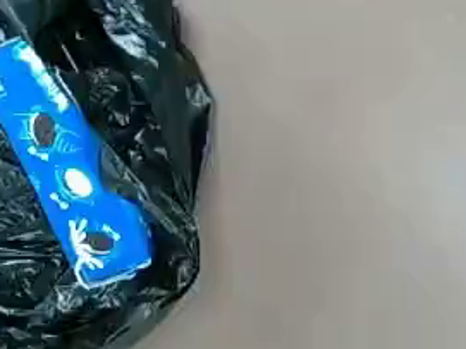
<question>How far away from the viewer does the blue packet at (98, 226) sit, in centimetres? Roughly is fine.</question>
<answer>46 cm.</answer>
